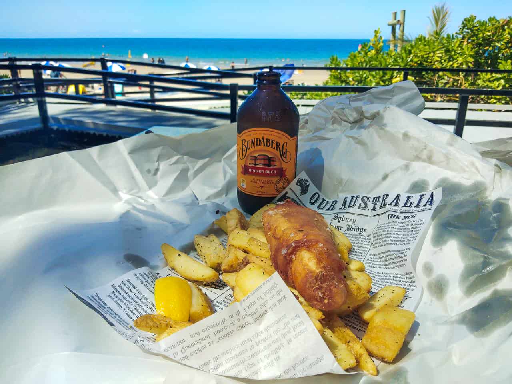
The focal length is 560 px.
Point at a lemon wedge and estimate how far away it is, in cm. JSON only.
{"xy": [173, 298], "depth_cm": 52.6}
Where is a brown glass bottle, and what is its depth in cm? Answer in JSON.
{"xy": [265, 143], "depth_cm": 69.8}
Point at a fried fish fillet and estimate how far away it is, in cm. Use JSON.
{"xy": [305, 254], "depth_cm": 50.8}
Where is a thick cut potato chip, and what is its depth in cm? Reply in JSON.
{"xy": [351, 343], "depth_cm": 47.9}
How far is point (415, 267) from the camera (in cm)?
58.7
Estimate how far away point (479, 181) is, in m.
0.637
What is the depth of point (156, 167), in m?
0.802
